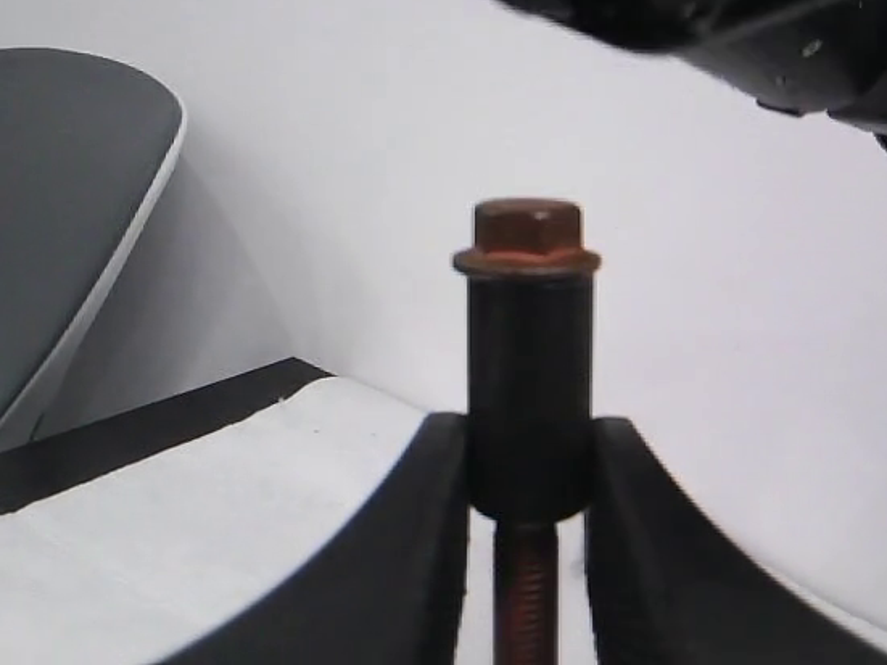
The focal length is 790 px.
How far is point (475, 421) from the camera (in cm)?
10.9
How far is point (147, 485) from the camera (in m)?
0.563
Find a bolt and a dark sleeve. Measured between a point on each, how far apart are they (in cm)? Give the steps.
Bolt: pixel (527, 235), depth: about 10.5 cm
Dark sleeve: pixel (530, 375), depth: about 10.4 cm
Offset across the image: about 1.8 cm
Depth offset = 10.5 - 10.4 = 0.1 cm
Straight-line distance = sqrt(offset across the image^2 + depth offset^2) = sqrt(1.8^2 + 0.1^2) = 1.8 cm
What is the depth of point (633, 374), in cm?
69.3
